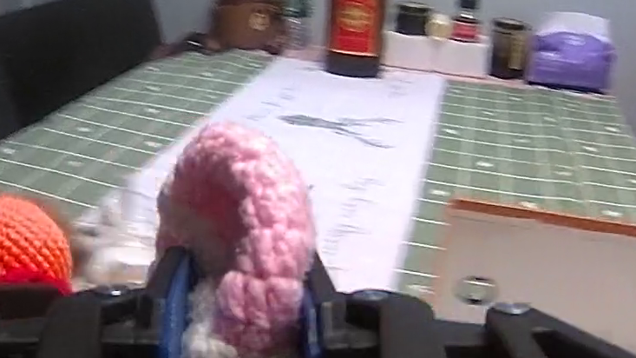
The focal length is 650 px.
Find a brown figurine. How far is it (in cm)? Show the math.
Pixel: (245, 20)
Edges: (214, 1), (280, 4)
Apparent span = sqrt((280 - 214)^2 + (4 - 1)^2) = 66 px
Actual span ≈ 12.2 cm
Distance = focal length * actual span / apparent span = 650 * 12.2 / 66 = 120.2 cm
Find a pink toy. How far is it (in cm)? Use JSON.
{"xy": [235, 200], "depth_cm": 12.4}
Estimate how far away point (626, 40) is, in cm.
104.4
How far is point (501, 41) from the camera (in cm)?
107.3
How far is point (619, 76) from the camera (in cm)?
106.8
